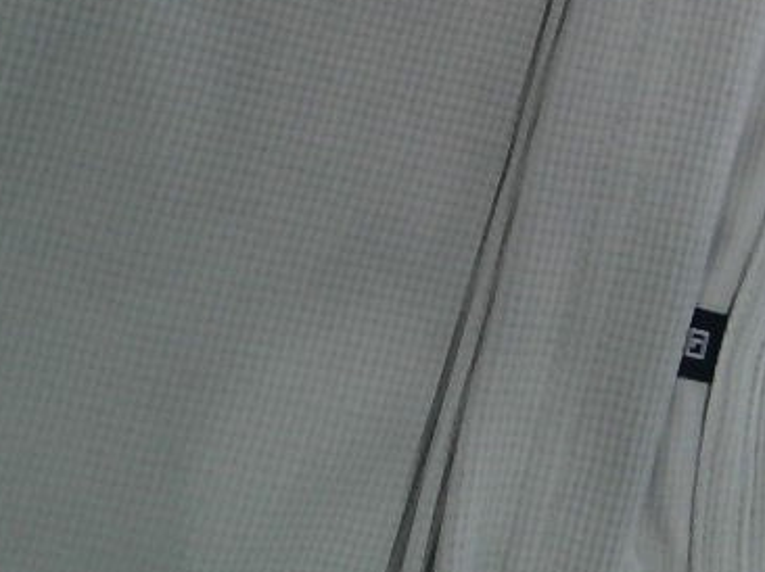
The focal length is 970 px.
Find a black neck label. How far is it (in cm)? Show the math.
Pixel: (703, 345)
Edge pixels: (694, 380), (711, 311)
Span in the image = √((711 − 694)² + (380 − 311)²) = 71 px
Actual span ≈ 1.4 cm
Depth = focal length × actual span ÷ span in the image = 970 × 1.4 ÷ 71 = 19.1 cm
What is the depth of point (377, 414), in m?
0.18
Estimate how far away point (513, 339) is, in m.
0.19
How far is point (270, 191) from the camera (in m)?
0.18
